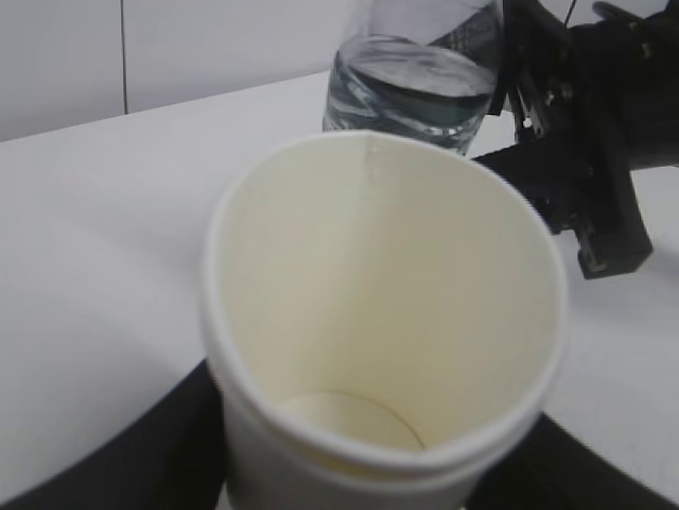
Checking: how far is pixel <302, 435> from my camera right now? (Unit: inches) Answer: 2.6 inches
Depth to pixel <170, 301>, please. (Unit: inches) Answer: 9.3 inches
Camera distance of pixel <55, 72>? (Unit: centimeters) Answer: 37.8 centimeters
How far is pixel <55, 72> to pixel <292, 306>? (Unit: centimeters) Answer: 34.1 centimeters
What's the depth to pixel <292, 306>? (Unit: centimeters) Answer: 13.0 centimeters
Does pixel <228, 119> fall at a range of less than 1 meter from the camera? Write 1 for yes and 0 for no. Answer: 1
